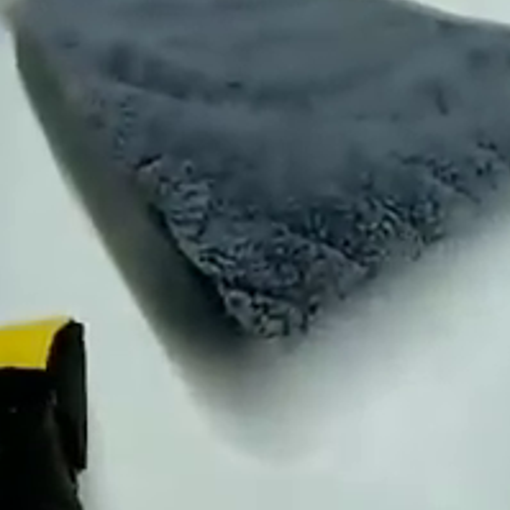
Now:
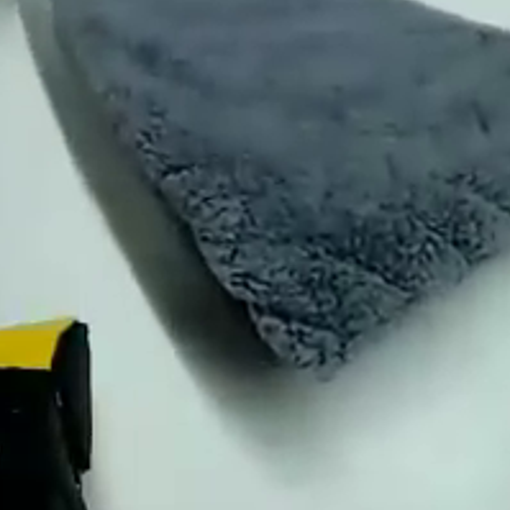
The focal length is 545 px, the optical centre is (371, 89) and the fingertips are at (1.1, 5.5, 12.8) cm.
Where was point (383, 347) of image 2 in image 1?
[344, 320]
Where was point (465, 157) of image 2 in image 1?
[423, 140]
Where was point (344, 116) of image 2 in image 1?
[309, 104]
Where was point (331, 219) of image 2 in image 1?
[294, 199]
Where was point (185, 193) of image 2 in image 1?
[157, 180]
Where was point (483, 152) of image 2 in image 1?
[440, 136]
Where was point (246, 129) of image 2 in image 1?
[215, 118]
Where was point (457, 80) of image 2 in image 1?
[419, 68]
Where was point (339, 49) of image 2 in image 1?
[306, 40]
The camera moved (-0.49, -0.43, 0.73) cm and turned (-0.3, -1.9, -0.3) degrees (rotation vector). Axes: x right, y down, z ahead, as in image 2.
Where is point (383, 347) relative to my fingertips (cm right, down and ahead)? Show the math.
Same point in image 1: (344, 320)
Lens distortion: too large to triangulate
Estimated depth ≈ 13.5 cm
Right of the camera ≈ 0.3 cm
Down from the camera ≈ 6.9 cm
Offset = (right, down, depth) − fingertips = (0.3, 6.9, 13.5) − (1.1, 5.5, 12.8) = (-0.8, 1.4, 0.7) cm
Would closing now pinch that exact spot? maybe
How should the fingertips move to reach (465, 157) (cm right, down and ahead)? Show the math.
Same point in image 1: (423, 140)
Lens distortion: too large to triangulate
Estimated depth ≈ 15.6 cm
Right of the camera = (x − centre x) × depth / focal length = (465 − 371) × 15.6 / 545 = 2.7 cm
Down from the camera = (y − centre y) × depth / focal length = (157 − 89) × 15.6 / 545 = 1.9 cm
Offset = (right, down, depth) − fingertips = (2.7, 1.9, 15.6) − (1.1, 5.5, 12.8) = (1.6, -3.6, 2.8) cm
Would closing now pinch that exact spot? no
